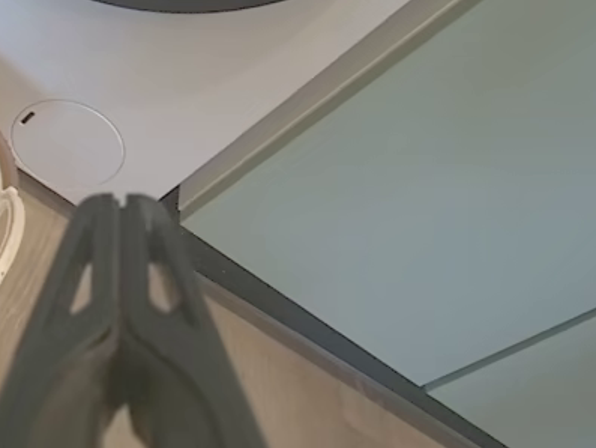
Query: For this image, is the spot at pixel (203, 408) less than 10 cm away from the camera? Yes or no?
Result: yes
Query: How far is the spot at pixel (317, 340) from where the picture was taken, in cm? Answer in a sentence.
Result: Seen from the camera, the spot at pixel (317, 340) lies at a depth of 94.5 cm.
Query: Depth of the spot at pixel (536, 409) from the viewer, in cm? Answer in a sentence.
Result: Seen from the camera, the spot at pixel (536, 409) lies at a depth of 104.7 cm.
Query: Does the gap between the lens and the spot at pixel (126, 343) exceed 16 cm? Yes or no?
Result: no
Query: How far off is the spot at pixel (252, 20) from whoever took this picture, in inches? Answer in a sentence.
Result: The spot at pixel (252, 20) has a depth from the camera of 23.4 in.
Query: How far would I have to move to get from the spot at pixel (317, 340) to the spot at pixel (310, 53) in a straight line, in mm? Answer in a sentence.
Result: A string stretched from the spot at pixel (317, 340) to the spot at pixel (310, 53) would measure 429 mm.
